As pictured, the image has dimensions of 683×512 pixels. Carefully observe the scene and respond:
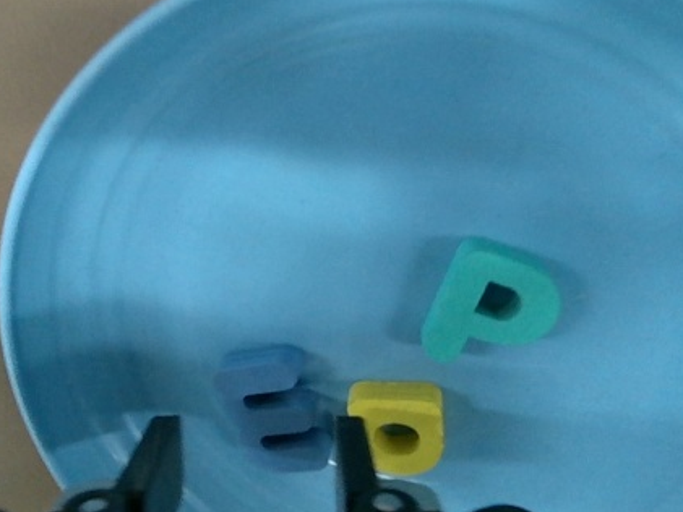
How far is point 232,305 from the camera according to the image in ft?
0.530

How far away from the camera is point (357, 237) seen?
150 mm

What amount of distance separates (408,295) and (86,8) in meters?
0.102

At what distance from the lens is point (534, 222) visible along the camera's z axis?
5.66 inches

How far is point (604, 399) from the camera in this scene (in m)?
0.160

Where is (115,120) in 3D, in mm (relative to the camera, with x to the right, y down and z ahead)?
(-49, -29, 131)

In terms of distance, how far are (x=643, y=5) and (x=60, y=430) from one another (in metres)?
0.164

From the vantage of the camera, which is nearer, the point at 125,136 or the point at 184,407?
the point at 125,136

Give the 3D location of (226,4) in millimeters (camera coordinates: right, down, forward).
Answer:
(-22, -48, 114)

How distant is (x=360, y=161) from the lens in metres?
0.142

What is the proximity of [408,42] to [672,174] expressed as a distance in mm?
61

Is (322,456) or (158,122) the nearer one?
(158,122)

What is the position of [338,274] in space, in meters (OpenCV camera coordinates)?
(-0.001, 0.004, 0.155)

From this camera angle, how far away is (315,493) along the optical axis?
182 mm

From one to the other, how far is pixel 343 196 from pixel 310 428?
0.067 meters

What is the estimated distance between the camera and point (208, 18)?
11.6 cm

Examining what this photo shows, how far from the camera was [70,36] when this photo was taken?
14.2cm

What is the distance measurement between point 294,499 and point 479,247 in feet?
0.308

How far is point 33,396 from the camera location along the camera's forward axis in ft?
0.517

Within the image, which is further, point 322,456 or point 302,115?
point 322,456
